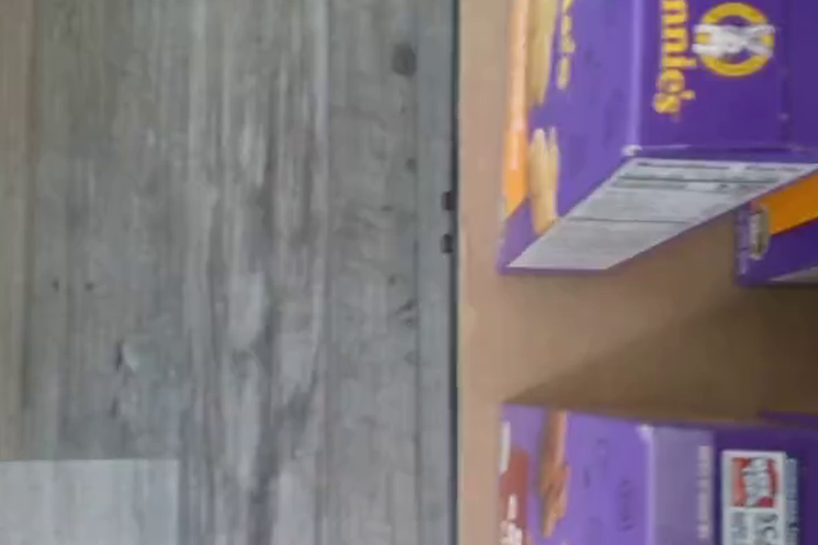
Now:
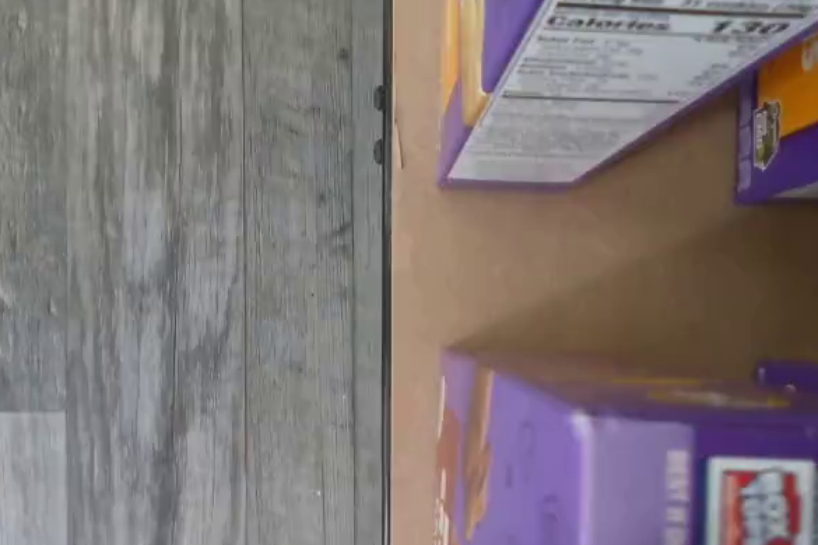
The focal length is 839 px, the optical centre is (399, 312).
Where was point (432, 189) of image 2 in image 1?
[493, 274]
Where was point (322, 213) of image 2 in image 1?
[391, 292]
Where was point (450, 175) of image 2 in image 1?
[511, 264]
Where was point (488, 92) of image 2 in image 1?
[560, 216]
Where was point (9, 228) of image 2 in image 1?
[135, 306]
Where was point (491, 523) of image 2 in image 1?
[571, 517]
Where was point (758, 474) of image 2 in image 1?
[752, 460]
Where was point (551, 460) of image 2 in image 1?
[623, 459]
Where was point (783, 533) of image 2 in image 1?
[768, 494]
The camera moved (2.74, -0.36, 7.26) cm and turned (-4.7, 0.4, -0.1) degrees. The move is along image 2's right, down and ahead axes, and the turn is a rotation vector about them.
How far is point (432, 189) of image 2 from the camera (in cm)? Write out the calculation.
In image 1: (493, 274)
Lens distortion: small
Without the rotation = (493, 274) rotated by (4.7, -0.4, 0.1) degrees = (488, 205)
Disparity in x = 488 - 432 = 56 px
Pixels from centre = 488 - 399 = 89 px
Depth = (focal length · move right - pixels from centre · move ahead) / disparity = (839 · 2.74 - 89 · 7.26) / 56 = (2298.86 - 646.14) / 56 = 1652.72 / 56 = 29.5 cm
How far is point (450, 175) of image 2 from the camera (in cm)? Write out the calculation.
In image 1: (511, 264)
Lens distortion: small
Without the rotation = (511, 264) rotated by (4.7, -0.4, 0.1) degrees = (506, 195)
Disparity in x = 506 - 450 = 56 px
Pixels from centre = 506 - 399 = 107 px
Depth = (focal length · move right - pixels from centre · move ahead) / disparity = (839 · 2.74 - 107 · 7.26) / 56 = (2298.86 - 776.82) / 56 = 1522.04 / 56 = 27.2 cm
